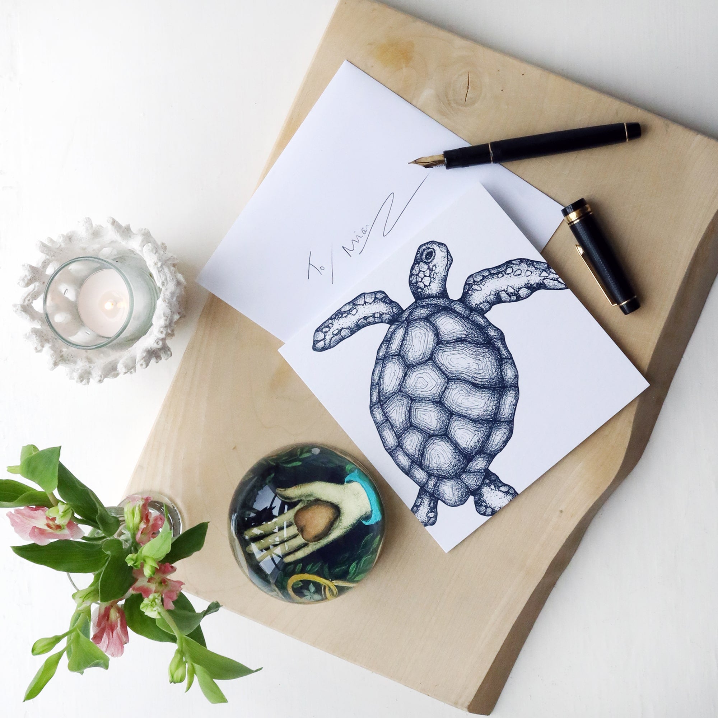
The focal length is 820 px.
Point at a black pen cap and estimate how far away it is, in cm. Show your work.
Location: (599, 255)
Edges: (570, 204), (631, 311)
Apparent size = √((631 − 570)² + (311 − 204)²) = 123 px
Physical size ≈ 6.5 cm
Distance from the camera = focal length × physical size ÷ apparent size = 820 × 6.5 ÷ 123 = 43.3 cm
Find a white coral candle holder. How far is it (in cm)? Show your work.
Location: (107, 252)
Edges: (67, 374), (142, 229)
Apparent size = √((142 − 67)² + (374 − 229)²) = 163 px
Physical size ≈ 8.7 cm
Distance from the camera = focal length × physical size ÷ apparent size = 820 × 8.7 ÷ 163 = 43.8 cm
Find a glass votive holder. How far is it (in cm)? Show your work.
Location: (99, 301)
Edges: (43, 311), (158, 290)
Apparent size = √((158 − 43)² + (311 − 290)²) = 117 px
Physical size ≈ 6.4 cm
Distance from the camera = focal length × physical size ÷ apparent size = 820 × 6.4 ÷ 117 = 44.9 cm
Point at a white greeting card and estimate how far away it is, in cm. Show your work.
Location: (464, 366)
Edges: (351, 288), (573, 446)
Apparent size = √((573 − 351)² + (446 − 288)²) = 272 px
Physical size ≈ 15.0 cm
Distance from the camera = focal length × physical size ÷ apparent size = 820 × 15.0 ÷ 272 = 45.2 cm
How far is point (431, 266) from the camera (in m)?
0.45
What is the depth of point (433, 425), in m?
0.46
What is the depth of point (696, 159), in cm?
43.0
